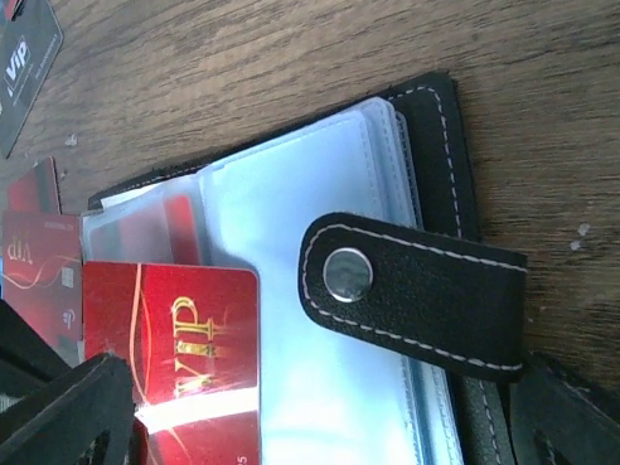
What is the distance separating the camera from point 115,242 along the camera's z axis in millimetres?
173

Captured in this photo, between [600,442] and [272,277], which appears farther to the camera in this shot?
[272,277]

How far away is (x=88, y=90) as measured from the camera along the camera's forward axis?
0.202 m

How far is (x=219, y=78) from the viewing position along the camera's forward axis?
151 mm

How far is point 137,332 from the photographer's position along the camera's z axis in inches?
5.61

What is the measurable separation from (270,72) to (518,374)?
3.93 inches

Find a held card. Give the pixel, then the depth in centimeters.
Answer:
(183,358), 14.1 centimeters

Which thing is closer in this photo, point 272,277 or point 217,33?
point 272,277

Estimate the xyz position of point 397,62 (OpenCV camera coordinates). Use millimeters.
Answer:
(20, -40, 113)

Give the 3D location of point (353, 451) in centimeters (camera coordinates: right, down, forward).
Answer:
(1.0, 5.0, 11.6)

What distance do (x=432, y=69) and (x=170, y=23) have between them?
10.2 centimetres

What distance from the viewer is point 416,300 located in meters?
0.086

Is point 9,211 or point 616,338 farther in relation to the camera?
point 9,211

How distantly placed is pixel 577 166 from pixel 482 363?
1.62 inches

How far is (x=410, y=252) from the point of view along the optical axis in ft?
0.282

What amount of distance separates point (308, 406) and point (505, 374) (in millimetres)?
57

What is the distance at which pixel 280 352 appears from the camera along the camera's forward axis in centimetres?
12.9

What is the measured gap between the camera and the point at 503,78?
0.098m
